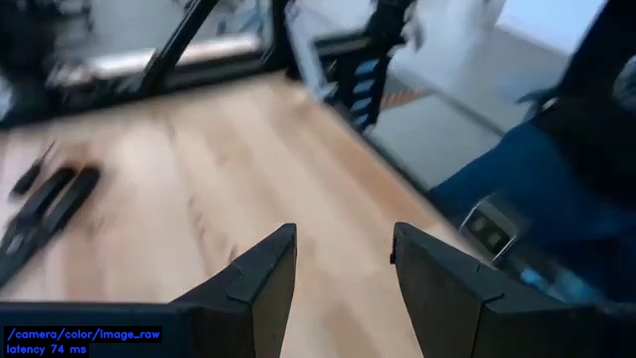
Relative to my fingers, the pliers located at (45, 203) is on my left.
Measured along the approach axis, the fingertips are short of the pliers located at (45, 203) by 20 cm.
